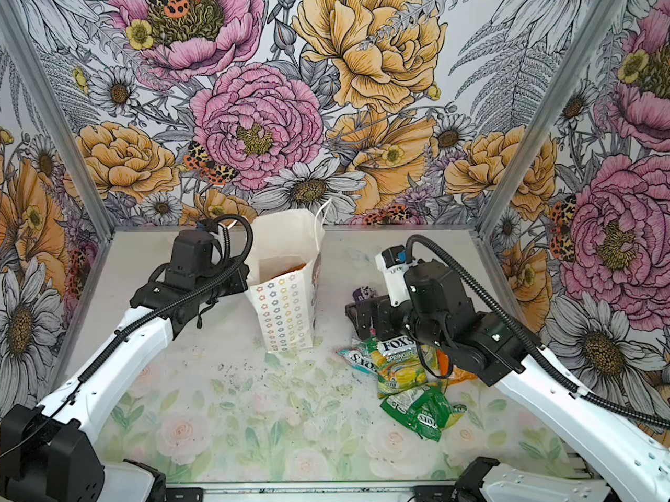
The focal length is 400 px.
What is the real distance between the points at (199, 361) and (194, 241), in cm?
44.4
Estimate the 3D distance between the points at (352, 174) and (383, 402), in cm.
61.1
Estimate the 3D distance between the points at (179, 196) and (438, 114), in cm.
74.5
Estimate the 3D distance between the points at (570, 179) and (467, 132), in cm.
26.3
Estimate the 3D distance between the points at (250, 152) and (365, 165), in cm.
32.0
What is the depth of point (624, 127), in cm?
77.4
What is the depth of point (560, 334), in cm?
95.5
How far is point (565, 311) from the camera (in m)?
0.940
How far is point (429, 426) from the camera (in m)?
0.814
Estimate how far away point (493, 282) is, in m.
1.137
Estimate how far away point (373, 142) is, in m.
1.051
